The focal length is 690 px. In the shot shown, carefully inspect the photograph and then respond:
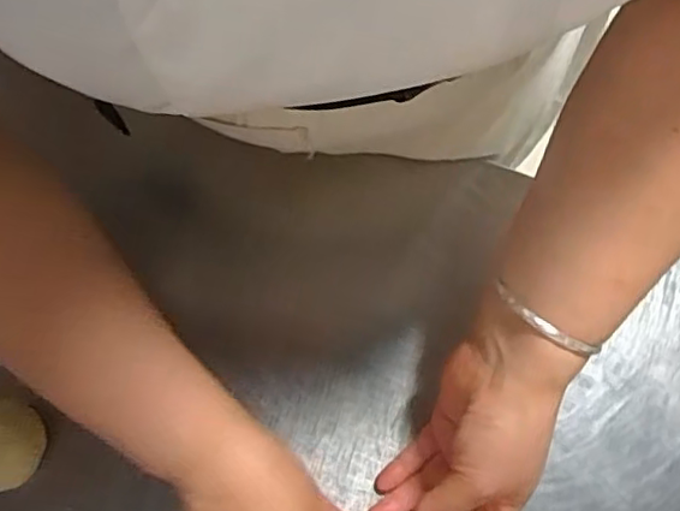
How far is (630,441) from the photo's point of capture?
482 mm

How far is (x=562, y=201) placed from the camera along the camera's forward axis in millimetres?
362

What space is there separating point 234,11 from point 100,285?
187mm

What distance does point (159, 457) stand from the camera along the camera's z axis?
0.356 meters

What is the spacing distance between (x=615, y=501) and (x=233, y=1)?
0.406 m

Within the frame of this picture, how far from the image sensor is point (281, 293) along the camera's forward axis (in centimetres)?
62.1

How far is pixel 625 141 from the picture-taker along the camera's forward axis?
1.109ft

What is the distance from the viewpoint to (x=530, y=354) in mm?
369

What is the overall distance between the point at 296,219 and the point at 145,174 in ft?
0.495

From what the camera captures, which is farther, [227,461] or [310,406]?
[310,406]

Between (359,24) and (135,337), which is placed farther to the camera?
(135,337)

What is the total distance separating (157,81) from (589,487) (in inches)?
15.18

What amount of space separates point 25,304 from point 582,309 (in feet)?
0.912

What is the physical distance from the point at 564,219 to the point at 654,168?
0.047 metres

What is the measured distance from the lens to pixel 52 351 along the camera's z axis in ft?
1.107

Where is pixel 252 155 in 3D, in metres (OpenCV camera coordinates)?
(-0.086, -0.097, 0.667)

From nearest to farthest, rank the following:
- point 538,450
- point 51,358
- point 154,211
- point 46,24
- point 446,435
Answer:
point 46,24, point 51,358, point 538,450, point 446,435, point 154,211

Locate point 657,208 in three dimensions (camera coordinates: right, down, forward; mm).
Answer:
(149, -23, 342)

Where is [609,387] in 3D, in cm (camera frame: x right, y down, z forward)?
(18.2, 8.9, 49.2)

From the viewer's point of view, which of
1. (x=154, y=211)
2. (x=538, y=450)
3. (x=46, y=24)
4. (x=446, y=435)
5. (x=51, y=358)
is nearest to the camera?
(x=46, y=24)

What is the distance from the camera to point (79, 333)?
0.346 metres

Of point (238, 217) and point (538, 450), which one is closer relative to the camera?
point (538, 450)

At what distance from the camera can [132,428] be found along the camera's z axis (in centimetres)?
35.3
